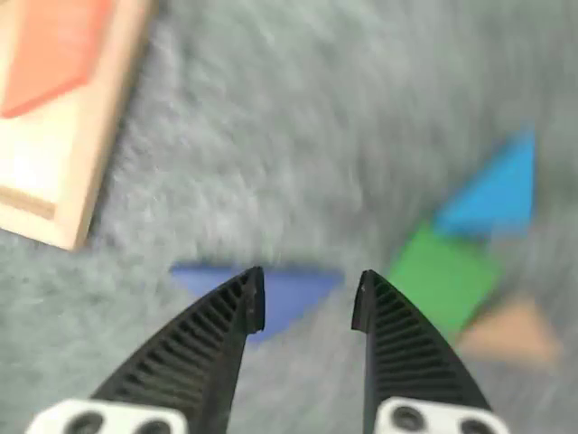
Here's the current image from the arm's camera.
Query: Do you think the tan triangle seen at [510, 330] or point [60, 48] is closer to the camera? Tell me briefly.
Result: Closer: point [60, 48]
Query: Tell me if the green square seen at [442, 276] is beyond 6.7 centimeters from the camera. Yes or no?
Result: Yes.
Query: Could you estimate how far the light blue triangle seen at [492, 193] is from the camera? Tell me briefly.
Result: About 14.9 centimeters.
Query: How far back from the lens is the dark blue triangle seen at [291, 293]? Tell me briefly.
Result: Roughly 16.7 centimeters from the viewpoint.
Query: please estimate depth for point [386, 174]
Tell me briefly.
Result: 15.4 centimeters.
